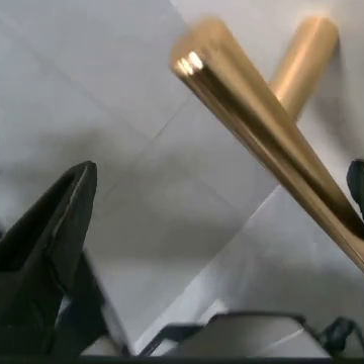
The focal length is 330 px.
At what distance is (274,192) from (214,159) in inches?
8.98

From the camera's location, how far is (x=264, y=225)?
844 mm

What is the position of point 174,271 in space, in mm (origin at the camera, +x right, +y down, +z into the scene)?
(-19, 233, 866)

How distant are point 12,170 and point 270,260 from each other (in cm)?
58.2

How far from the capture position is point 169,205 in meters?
0.744

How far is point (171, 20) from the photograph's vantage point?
0.531 meters

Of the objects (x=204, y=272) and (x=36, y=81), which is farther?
(x=204, y=272)

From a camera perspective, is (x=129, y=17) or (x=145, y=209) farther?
(x=145, y=209)

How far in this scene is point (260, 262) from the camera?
0.805 metres

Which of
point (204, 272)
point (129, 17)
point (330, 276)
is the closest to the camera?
point (129, 17)

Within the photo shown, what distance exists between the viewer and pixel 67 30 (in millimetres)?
486

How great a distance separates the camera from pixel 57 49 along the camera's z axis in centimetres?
49.4

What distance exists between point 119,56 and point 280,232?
0.544 m

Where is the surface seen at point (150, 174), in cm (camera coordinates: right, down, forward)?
(-6.4, -1.5, 68.0)

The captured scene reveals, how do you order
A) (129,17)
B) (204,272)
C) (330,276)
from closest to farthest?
(129,17), (330,276), (204,272)

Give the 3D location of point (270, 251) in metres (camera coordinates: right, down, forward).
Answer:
(0.216, 0.169, 0.801)

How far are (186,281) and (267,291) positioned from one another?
0.243 meters

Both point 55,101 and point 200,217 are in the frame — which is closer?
point 55,101

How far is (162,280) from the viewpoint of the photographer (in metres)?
0.871

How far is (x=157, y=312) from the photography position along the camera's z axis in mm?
939

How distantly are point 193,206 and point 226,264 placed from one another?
8.12 inches

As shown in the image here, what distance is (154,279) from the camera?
2.804 feet

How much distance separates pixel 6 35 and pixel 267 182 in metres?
0.621
